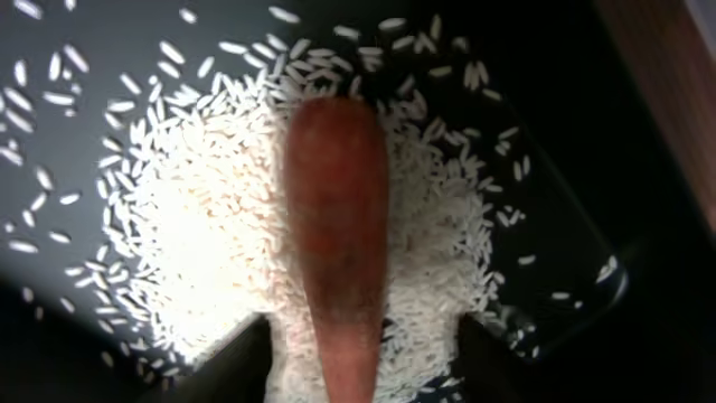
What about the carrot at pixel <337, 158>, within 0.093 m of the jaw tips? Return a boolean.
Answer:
True
